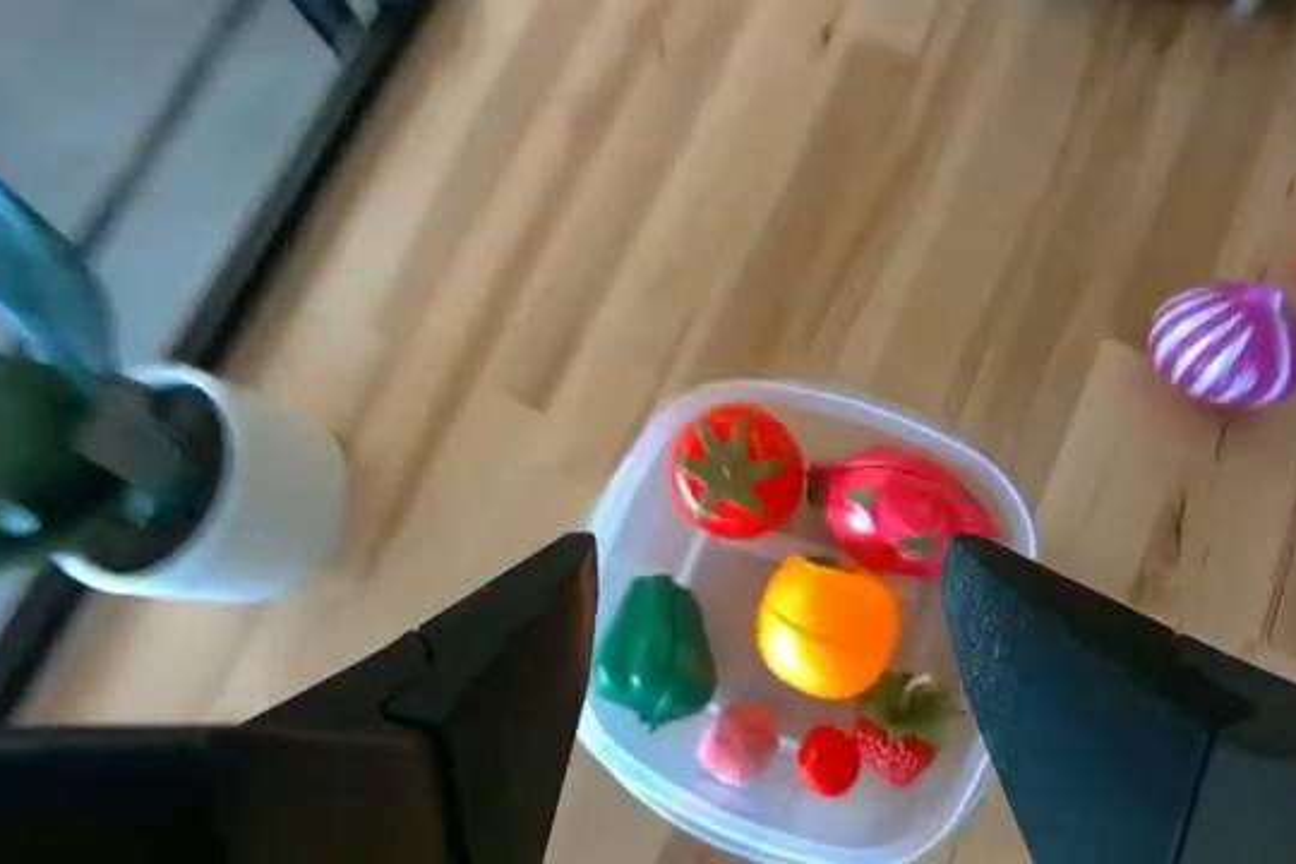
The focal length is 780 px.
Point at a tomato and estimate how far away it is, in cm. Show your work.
Pixel: (735, 464)
Edges: (733, 539), (744, 407)
Apparent size = sqrt((744 - 733)^2 + (539 - 407)^2) = 132 px
Physical size ≈ 5.0 cm
Distance = focal length * physical size / apparent size = 780 * 5.0 / 132 = 29.5 cm
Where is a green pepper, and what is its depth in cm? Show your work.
Pixel: (656, 649)
Edges: (627, 709), (694, 601)
Apparent size = sqrt((694 - 627)^2 + (709 - 601)^2) = 127 px
Physical size ≈ 4.7 cm
Distance = focal length * physical size / apparent size = 780 * 4.7 / 127 = 28.9 cm
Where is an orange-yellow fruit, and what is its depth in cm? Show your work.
Pixel: (829, 615)
Edges: (757, 607), (894, 652)
Apparent size = sqrt((894 - 757)^2 + (652 - 607)^2) = 144 px
Physical size ≈ 5.1 cm
Distance = focal length * physical size / apparent size = 780 * 5.1 / 144 = 27.6 cm
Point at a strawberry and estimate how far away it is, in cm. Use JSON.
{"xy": [901, 730], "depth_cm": 27.7}
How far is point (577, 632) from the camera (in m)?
0.093
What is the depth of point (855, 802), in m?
0.284
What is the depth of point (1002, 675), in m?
0.090
